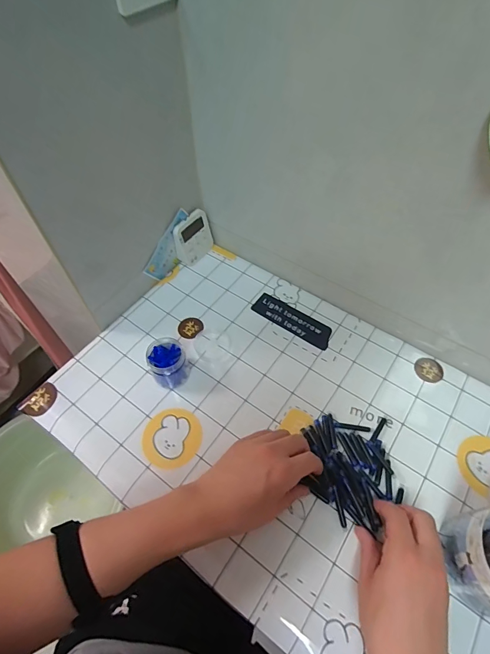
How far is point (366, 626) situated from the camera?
32.3 centimetres

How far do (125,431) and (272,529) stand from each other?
0.731 ft

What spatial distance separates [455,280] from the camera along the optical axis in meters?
0.443

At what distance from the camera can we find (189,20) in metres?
0.433

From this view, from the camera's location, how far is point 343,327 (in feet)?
1.907

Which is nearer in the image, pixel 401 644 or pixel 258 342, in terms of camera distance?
pixel 401 644

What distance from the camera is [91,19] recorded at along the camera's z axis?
0.390m

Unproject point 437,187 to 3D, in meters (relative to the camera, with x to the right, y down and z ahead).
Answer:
(0.203, -0.147, 0.380)

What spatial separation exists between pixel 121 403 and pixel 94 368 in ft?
0.240

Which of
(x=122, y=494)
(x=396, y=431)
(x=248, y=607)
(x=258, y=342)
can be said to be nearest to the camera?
(x=248, y=607)

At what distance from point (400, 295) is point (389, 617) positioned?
0.376 meters

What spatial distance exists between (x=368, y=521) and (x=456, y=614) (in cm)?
11.8

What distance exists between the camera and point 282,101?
450 millimetres

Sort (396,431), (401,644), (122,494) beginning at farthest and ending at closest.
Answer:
(396,431)
(122,494)
(401,644)

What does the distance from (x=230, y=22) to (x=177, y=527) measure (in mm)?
539

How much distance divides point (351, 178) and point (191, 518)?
1.393 feet

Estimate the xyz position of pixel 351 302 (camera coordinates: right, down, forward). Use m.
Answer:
(0.175, -0.040, 0.589)

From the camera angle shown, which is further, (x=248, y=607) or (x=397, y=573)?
(x=248, y=607)

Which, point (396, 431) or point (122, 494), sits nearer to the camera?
point (122, 494)

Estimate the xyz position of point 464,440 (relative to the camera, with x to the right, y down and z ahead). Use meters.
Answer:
(0.292, 0.150, 0.479)

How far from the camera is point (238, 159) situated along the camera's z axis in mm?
558

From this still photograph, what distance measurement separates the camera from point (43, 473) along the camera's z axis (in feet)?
3.745

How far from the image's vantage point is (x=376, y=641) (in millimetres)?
306
